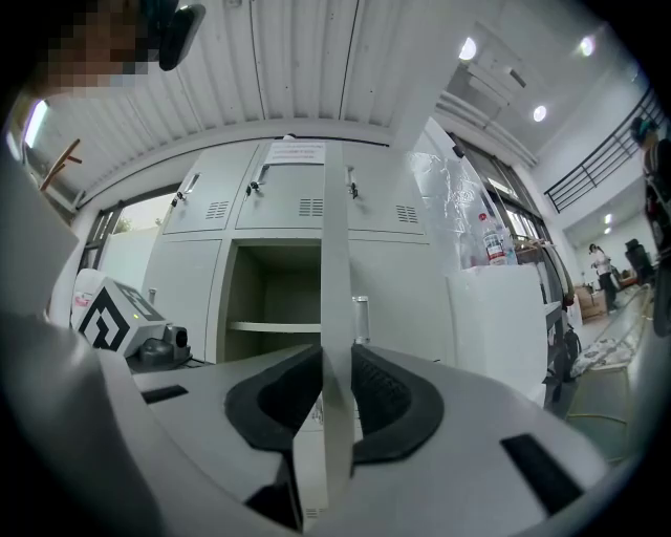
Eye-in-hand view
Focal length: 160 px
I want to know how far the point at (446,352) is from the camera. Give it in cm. 33.1 cm
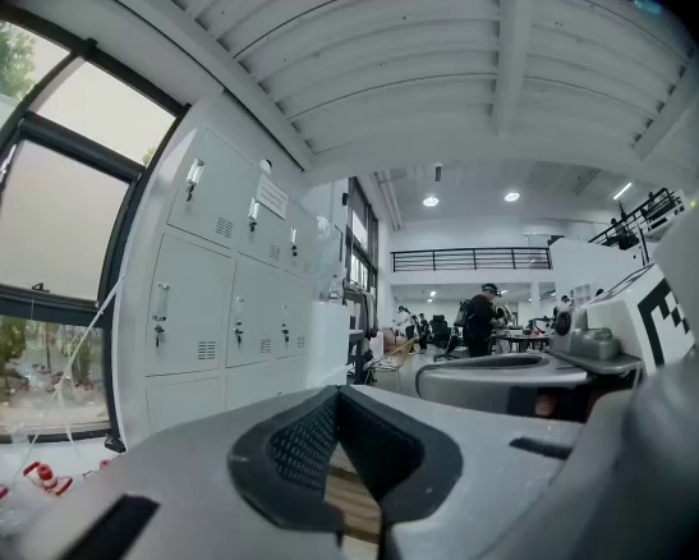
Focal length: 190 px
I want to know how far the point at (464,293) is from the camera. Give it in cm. 587.9 cm
